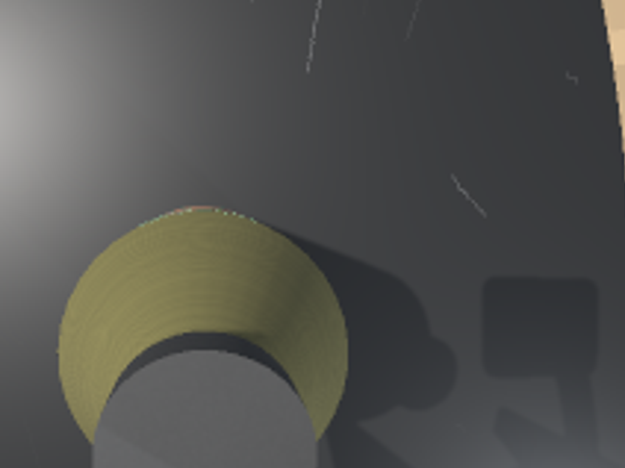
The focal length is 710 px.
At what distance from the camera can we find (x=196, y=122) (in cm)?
27.4

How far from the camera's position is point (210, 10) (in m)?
0.273

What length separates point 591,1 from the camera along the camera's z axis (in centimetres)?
29.8

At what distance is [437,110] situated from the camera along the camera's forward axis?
28.9cm

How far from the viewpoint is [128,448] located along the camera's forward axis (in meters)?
0.086

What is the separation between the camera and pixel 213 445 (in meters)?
0.088

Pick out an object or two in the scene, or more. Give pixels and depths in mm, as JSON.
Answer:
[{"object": "bottle", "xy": [204, 401], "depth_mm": 88}]

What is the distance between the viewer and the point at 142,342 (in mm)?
109
